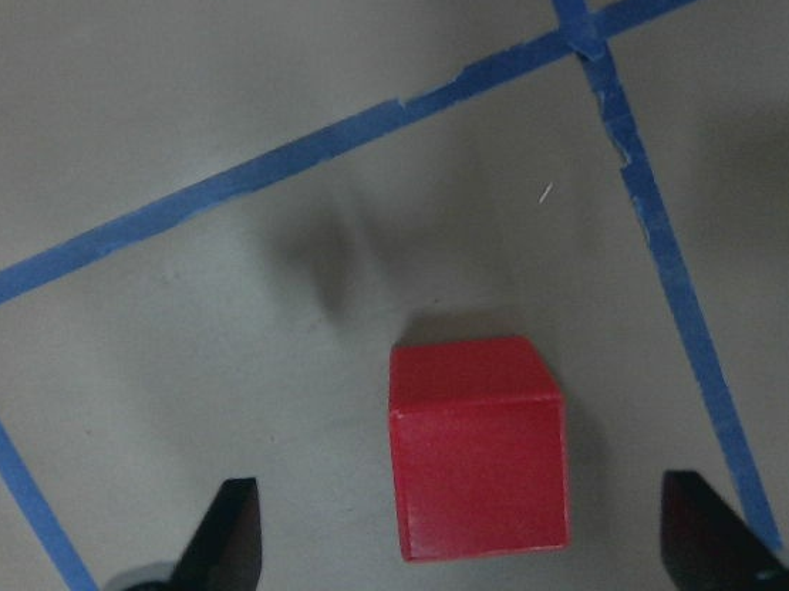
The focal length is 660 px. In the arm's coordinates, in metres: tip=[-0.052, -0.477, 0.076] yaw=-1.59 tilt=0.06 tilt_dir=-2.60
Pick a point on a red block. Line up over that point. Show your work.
Red block: at (475, 405)
Spot straight below the gripper: (446, 442)
Error right in the image ≈ 0.008 m
Error up in the image ≈ 0.010 m
Image right, in the arm's axes = (cos(yaw), sin(yaw)) = (cos(-1.59), sin(-1.59)) = (-0.019, -1.000)
Image up, in the arm's axes = (-sin(yaw), cos(yaw)) = (1.000, -0.019)
Move = error right · image right + error up · image up = 0.008 · (-0.019, -1.000) + 0.010 · (1.000, -0.019) = (0.010, -0.008) m
New position = tip + move = (-0.052, -0.477) + (0.010, -0.008) = (-0.042, -0.485) m
Distance to move = √(0.010² + (-0.008)²) = 0.013 m
Lined up to begin with (within 0.02 m)? 0.013 < 0.02, so yes
